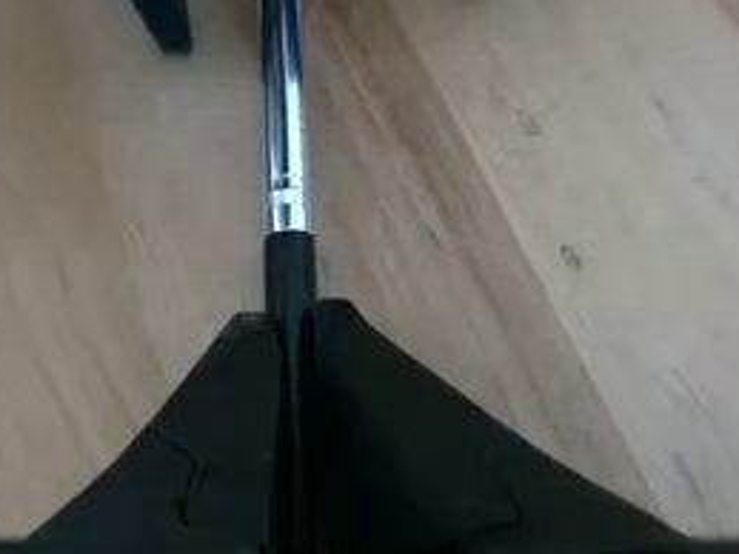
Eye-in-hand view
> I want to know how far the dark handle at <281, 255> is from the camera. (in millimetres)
Depth: 110mm.
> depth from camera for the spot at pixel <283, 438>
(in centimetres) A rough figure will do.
It's 9cm away.
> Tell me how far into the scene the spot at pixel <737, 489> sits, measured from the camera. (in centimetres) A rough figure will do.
About 11cm from the camera.
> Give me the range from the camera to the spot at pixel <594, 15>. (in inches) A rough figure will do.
It's about 5in away.
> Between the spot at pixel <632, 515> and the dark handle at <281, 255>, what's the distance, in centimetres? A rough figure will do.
My estimate is 5cm.
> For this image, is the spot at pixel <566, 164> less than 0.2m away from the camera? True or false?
true
